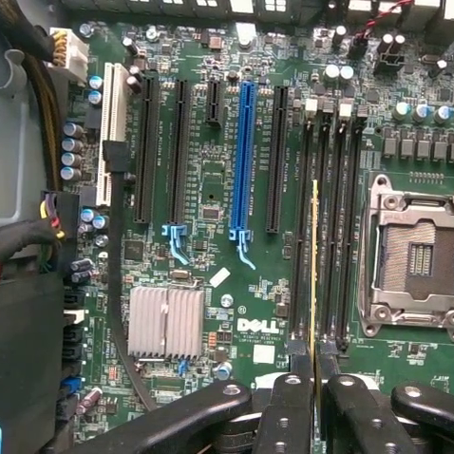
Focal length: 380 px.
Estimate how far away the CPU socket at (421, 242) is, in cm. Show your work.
True span ≈ 8.3 cm
Edge pixels: (416, 326), (424, 194)
Span in the image = √((424 - 416)² + (326 - 194)²) = 132 px
Depth = focal length × true span / span in the image = 380 × 8.3 / 132 = 23.9 cm
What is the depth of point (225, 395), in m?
0.097
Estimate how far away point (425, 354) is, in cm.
23.9
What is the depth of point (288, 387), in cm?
10.6
